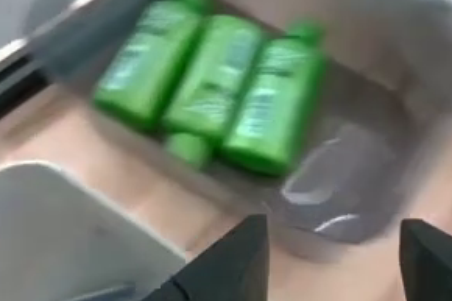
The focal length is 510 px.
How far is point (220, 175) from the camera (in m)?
0.29
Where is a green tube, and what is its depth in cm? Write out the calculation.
Position in the image: (145, 72)
Opposite edges: (131, 36), (185, 64)
Apparent size = sqrt((185 - 131)^2 + (64 - 36)^2) = 61 px
True size: about 3.5 cm
Depth = focal length * true size / apparent size = 510 * 3.5 / 61 = 29.3 cm
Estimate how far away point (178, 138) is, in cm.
27.0
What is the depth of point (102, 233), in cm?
26.4
